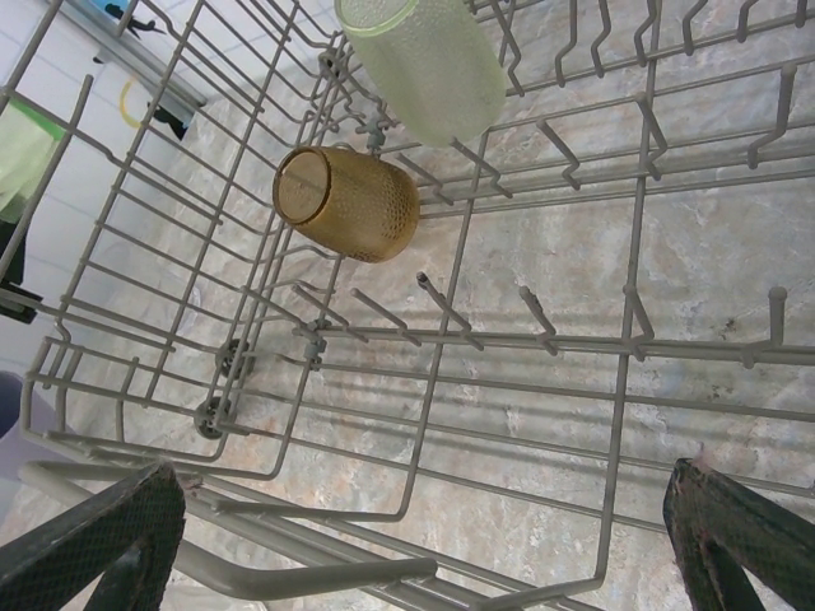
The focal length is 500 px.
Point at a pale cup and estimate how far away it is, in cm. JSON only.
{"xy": [420, 57], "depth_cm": 28.4}
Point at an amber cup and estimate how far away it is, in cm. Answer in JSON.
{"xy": [347, 201], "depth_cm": 29.7}
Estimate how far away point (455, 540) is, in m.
0.290
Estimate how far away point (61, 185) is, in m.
0.677
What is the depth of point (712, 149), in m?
0.296
